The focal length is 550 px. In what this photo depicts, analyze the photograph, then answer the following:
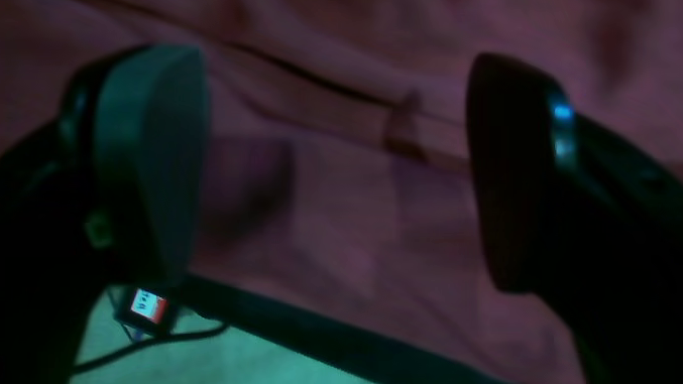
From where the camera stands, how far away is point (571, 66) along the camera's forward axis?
0.16 m

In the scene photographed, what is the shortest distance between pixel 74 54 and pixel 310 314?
10.4 centimetres

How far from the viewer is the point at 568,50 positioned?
0.16 metres

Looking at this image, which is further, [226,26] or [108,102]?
[226,26]

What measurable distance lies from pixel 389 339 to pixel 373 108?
0.244ft

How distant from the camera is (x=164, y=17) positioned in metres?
0.15

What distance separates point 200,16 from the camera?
14.9 cm

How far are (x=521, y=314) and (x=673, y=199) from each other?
0.11m

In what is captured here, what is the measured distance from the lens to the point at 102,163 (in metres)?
0.08

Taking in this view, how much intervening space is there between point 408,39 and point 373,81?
0.62 inches

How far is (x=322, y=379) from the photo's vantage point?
3.390 ft

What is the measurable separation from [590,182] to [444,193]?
93 millimetres

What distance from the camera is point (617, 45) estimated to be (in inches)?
6.16

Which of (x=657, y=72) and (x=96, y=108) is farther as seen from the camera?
(x=657, y=72)

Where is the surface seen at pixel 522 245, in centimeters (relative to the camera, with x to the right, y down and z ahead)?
(2.8, 0.8, 8.7)

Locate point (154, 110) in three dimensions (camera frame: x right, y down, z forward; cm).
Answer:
(-2.8, -1.2, 8.1)

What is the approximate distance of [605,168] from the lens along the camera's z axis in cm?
7.2

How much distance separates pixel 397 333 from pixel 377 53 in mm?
85

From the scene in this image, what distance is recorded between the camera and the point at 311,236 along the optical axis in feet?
0.56

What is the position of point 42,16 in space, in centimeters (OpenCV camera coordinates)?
(-8.2, -4.8, 14.5)
